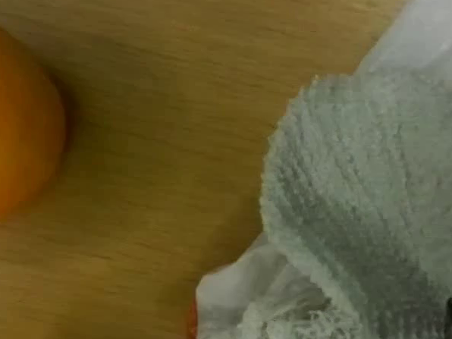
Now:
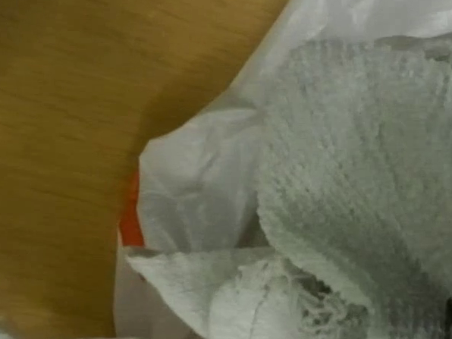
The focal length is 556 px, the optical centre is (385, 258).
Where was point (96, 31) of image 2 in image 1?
[214, 183]
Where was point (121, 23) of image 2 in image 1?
[235, 174]
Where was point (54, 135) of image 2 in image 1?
[176, 277]
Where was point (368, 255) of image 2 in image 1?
moved
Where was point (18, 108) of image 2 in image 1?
[147, 255]
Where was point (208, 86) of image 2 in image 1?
hidden
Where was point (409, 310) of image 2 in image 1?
moved
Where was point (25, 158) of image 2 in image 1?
[151, 298]
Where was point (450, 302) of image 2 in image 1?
moved
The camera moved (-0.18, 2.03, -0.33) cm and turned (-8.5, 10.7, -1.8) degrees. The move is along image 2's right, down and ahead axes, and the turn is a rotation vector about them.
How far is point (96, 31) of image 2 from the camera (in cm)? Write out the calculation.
In image 1: (214, 183)
Lens distortion: small
With the camera's turn undone = (214, 183) rotated by (8.5, -10.7, 1.8) degrees = (88, 79)
Parallax in y = 79 − 31 = 48 px
Pixels from centre = 79 − 258 = -179 px
Depth = (focal length × move down − pixels from centre × move ahead) ÷ parallax = (556 × 2.03 − (-179) × (-0.33)) ÷ 48 = (1128.68 − 59.07) ÷ 48 = 1069.61 ÷ 48 = 22.3 cm
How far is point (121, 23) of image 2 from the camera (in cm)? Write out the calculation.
In image 1: (235, 174)
Lens distortion: small
With the camera's turn undone = (235, 174) rotated by (8.5, -10.7, 1.8) degrees = (112, 70)
Parallax in y = 70 − 23 = 47 px
Pixels from centre = 70 − 258 = -188 px
Depth = (focal length × move down − pixels from centre × move ahead) ÷ parallax = (556 × 2.03 − (-188) × (-0.33)) ÷ 47 = (1128.68 − 62.04) ÷ 47 = 1066.64 ÷ 47 = 22.7 cm
